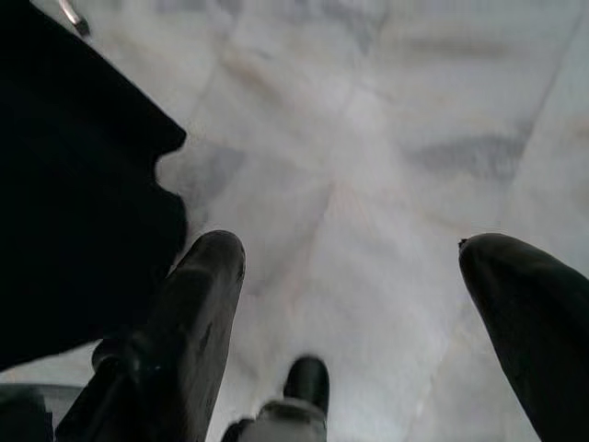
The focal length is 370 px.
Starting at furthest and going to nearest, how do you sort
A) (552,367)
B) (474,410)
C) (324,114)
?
(324,114)
(474,410)
(552,367)

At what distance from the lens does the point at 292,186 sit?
65.1 cm

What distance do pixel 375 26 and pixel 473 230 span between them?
1.361 feet

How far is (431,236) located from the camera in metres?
0.613

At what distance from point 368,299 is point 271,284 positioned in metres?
0.163

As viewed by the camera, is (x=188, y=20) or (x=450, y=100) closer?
(x=450, y=100)

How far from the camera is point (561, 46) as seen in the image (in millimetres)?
646

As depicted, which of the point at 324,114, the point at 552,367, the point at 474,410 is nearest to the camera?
the point at 552,367

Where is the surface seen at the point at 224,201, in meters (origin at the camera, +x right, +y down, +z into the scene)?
(-0.127, -0.024, 0.662)

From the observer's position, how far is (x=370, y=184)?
641 millimetres

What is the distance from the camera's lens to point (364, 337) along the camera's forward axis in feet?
1.951

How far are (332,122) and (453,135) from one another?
0.690ft

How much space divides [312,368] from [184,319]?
1.899ft

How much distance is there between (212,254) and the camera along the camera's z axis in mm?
81

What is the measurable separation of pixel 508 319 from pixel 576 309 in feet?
0.059

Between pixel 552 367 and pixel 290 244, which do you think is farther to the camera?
pixel 290 244

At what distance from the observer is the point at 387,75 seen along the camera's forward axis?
26.42 inches

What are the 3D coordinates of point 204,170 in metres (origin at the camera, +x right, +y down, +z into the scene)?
(-0.166, -0.080, 0.678)

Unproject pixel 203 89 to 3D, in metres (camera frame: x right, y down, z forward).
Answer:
(-0.179, -0.243, 0.720)

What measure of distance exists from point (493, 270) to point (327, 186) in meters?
0.567

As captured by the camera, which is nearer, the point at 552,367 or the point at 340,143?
the point at 552,367

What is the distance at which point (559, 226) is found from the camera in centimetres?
59.6

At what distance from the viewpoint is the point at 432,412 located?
56.4 cm
